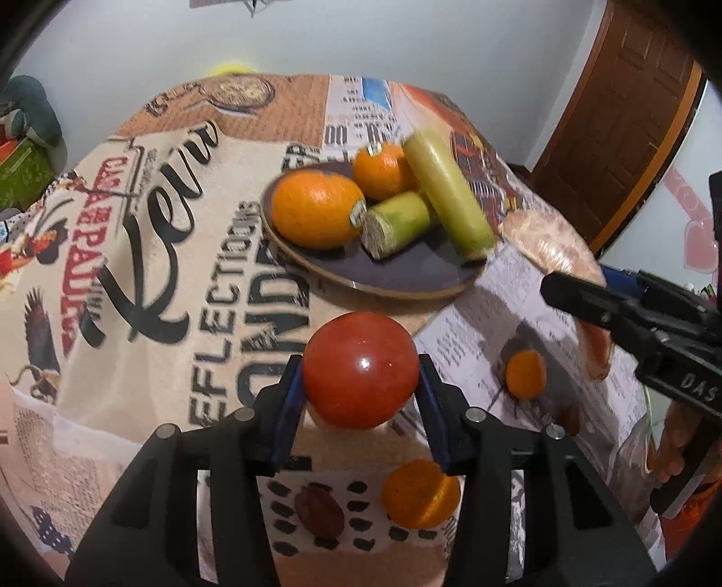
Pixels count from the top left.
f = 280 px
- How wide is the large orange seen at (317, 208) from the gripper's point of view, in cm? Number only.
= 6.0
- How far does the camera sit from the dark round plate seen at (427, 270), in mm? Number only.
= 206
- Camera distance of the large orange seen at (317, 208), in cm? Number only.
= 15.8
